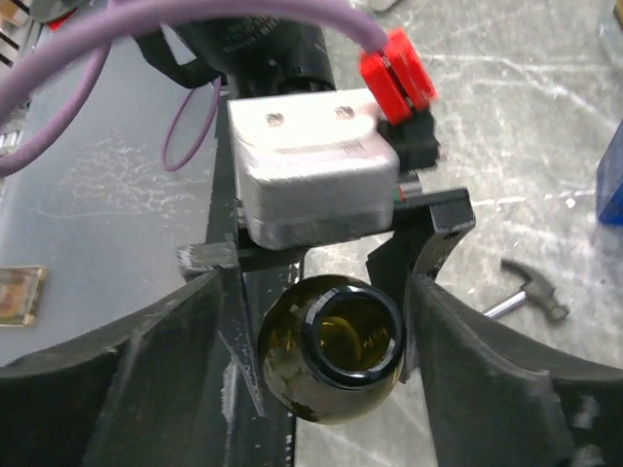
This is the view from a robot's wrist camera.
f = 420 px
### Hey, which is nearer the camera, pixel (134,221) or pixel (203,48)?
Pixel (203,48)

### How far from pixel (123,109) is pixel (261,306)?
39.2cm

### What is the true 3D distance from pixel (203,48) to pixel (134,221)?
42.3cm

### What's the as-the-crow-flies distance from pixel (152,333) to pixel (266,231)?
3.9cm

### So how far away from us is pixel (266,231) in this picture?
11.7cm

